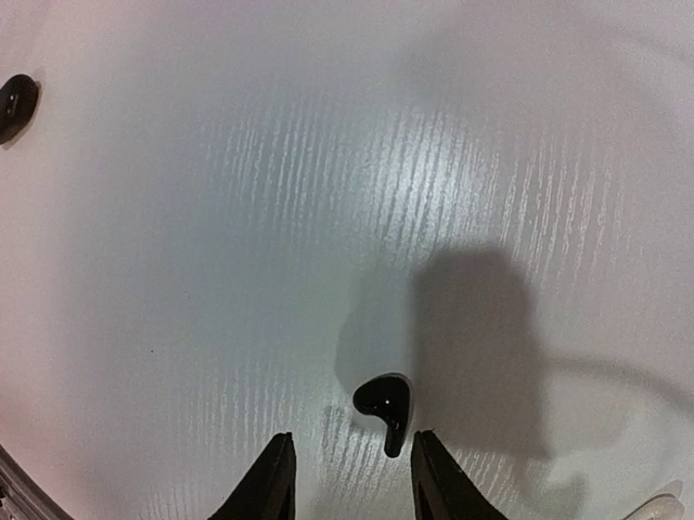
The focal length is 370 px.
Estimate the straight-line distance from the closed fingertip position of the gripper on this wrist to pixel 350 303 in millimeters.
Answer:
47

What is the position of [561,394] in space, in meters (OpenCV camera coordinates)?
(0.071, 0.045, 0.104)

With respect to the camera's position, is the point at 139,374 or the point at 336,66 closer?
the point at 336,66

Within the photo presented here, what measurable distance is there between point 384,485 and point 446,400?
0.139 ft

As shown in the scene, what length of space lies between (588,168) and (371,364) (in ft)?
0.320

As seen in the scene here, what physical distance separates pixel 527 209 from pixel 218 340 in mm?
120

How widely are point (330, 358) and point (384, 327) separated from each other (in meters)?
0.022

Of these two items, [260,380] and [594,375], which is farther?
[260,380]

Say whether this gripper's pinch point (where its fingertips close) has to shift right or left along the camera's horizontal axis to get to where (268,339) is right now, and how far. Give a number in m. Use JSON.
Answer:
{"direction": "left", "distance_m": 0.030}

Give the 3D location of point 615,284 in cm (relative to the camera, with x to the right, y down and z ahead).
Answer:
(8.7, 0.8, 9.9)

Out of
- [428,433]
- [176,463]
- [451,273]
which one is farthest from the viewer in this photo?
[176,463]

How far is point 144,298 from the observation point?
0.474ft

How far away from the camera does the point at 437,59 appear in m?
0.113

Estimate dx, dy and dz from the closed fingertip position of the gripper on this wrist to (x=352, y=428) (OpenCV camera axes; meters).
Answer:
(0.000, 0.008, 0.029)

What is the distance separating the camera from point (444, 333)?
0.114 metres

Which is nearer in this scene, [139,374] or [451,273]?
[451,273]

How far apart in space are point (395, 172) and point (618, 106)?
0.084 m

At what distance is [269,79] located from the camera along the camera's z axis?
5.04 inches

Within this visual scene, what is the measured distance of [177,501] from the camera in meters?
0.146

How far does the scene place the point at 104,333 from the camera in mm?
153

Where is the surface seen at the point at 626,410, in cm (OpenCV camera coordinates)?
(9.8, 5.3, 9.7)

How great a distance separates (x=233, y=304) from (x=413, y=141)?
8.6 cm

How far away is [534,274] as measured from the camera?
0.107 metres

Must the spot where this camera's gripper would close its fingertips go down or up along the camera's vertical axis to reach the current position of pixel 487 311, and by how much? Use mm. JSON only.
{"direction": "up", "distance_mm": 36}

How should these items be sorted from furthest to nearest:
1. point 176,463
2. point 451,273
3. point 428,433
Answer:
1. point 176,463
2. point 451,273
3. point 428,433

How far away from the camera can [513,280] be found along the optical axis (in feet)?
0.355

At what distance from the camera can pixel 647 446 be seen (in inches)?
3.71
